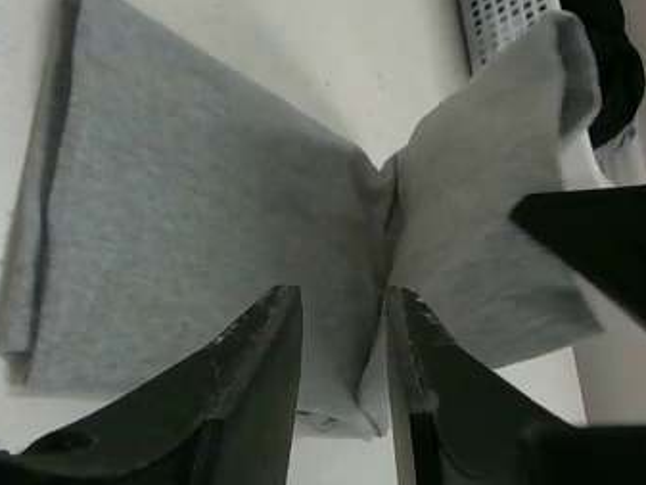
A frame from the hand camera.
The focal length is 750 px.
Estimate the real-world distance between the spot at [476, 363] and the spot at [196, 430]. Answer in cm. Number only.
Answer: 4.0
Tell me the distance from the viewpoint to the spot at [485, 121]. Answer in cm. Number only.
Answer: 34.3
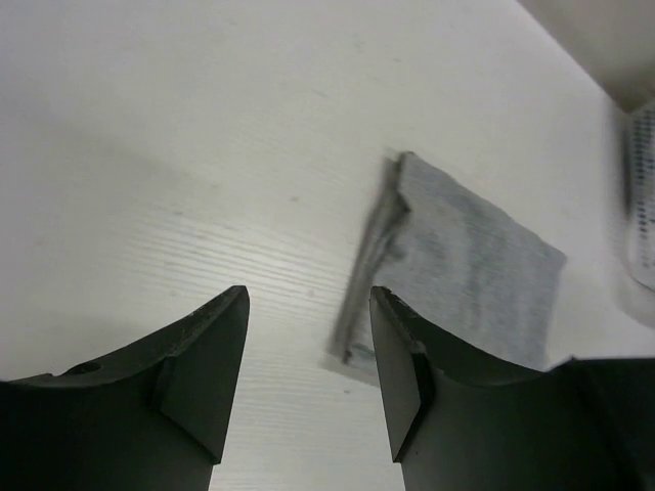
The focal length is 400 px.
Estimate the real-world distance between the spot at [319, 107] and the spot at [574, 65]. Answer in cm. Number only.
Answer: 47.0
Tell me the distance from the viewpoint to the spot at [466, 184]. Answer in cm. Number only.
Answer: 38.0
